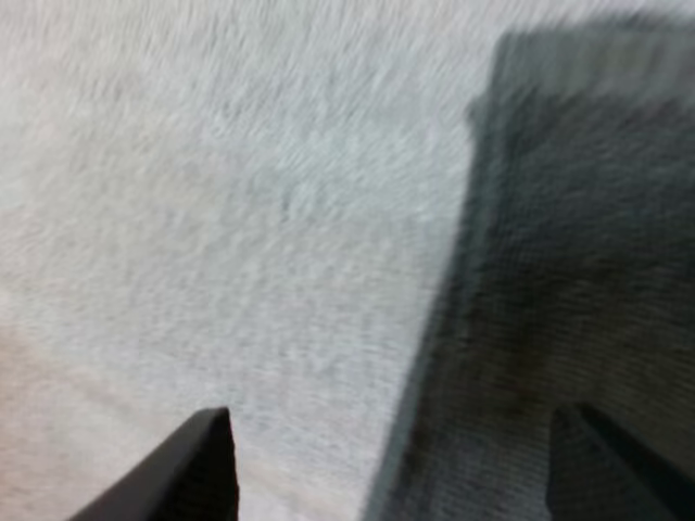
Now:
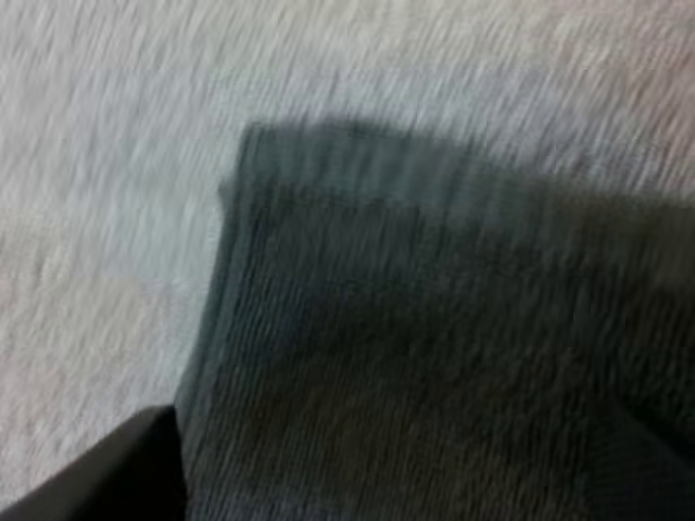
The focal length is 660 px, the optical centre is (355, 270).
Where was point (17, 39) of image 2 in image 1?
out of view
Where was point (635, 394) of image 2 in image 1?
out of view
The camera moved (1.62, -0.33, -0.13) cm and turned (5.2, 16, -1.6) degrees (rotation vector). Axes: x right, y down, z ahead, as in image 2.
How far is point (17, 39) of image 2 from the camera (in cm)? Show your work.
Match in image 1: out of view, so can't triangulate
Depth by eye ≈ 22.0 cm
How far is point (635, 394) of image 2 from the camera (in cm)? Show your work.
Match in image 1: out of view, so can't triangulate
Depth by eye ≈ 16.0 cm
